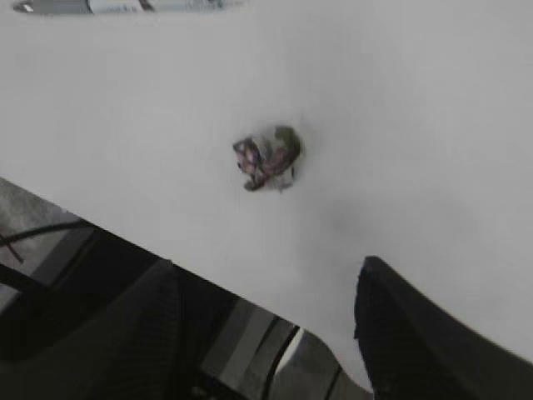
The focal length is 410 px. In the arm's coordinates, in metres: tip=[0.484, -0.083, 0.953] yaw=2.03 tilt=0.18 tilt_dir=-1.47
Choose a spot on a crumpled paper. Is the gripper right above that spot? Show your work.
Crumpled paper: pixel (268, 159)
Where the gripper would land: (298, 139)
Error right in the image ≈ -0.017 m
Error up in the image ≈ -0.010 m
Image right, in the arm's axes = (cos(yaw), sin(yaw)) = (cos(2.03), sin(2.03)) = (-0.443, 0.896)
Image up, in the arm's axes = (-sin(yaw), cos(yaw)) = (-0.896, -0.443)
Move = error right × image right + error up × image up = -0.017 × (-0.443, 0.896) + (-0.010) × (-0.896, -0.443) = (0.016, -0.011) m
Target = tip + move = (0.484, -0.083) + (0.016, -0.011) = (0.500, -0.094) m
Distance to move = √(0.016² + (-0.011)²) = 0.019 m
Lined up (within 0.02 m)? 0.019 < 0.02, so yes
